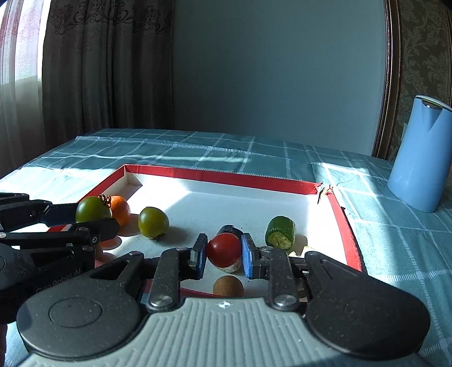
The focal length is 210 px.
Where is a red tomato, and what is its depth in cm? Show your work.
Position in the image: (223, 250)
Endpoints: (210, 261), (238, 239)
Apparent span = √((238 - 210)² + (261 - 239)²) = 36 px
Real span ≈ 2.2 cm
Distance = focal length × real span / apparent span = 210 × 2.2 / 36 = 12.8 cm
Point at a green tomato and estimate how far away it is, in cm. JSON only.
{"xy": [91, 208], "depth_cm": 15.8}
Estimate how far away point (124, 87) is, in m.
0.902
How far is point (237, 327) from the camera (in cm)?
4.7
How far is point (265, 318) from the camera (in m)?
0.050
